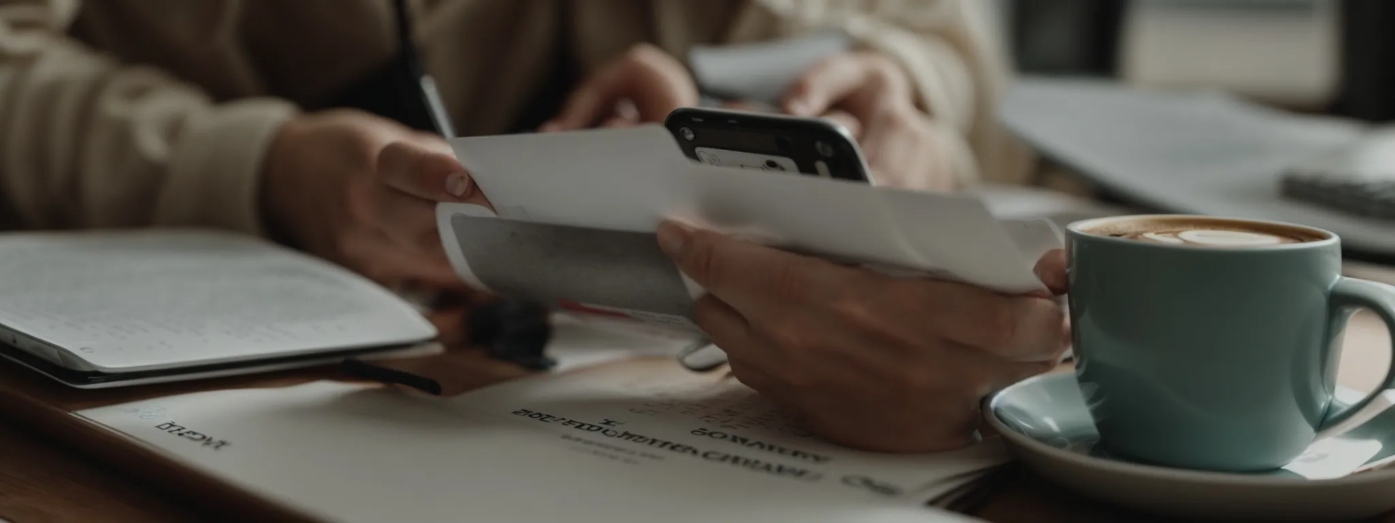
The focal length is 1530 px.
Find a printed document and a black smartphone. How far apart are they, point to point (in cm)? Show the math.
Printed document: pixel (650, 180), depth ≈ 56.3 cm
Black smartphone: pixel (767, 142), depth ≈ 56.1 cm
Offset across the image ≈ 4.5 cm
Depth offset = 56.3 − 56.1 = 0.2 cm
Total distance = √(offset across the image² + depth offset²) = √(4.5² + 0.2²) = 4.5 cm
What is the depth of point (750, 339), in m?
0.570
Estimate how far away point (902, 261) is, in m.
0.537
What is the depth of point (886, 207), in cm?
51.7
